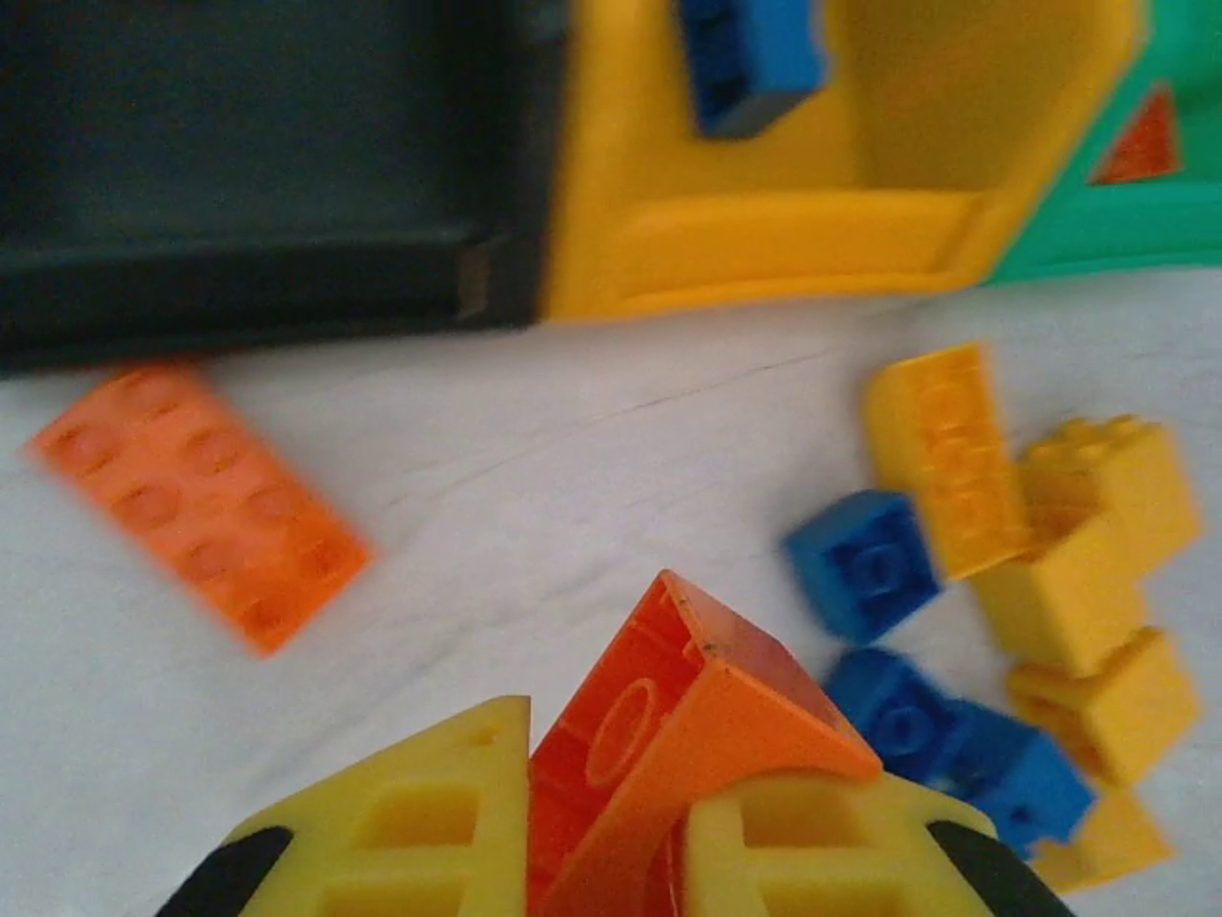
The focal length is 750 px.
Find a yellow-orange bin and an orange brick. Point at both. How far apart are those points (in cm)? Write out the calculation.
Yellow-orange bin: pixel (804, 220), depth ≈ 16.7 cm
Orange brick: pixel (149, 444), depth ≈ 15.0 cm
Difference in the image plane ≈ 14.5 cm
Depth difference = 16.7 − 15.0 = 1.7 cm
Straight-line distance = √(difference in the image plane² + depth difference²) = √(14.5² + 1.7²) = 14.6 cm
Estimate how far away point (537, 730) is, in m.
0.081
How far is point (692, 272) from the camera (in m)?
0.165
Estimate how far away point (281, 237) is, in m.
0.135
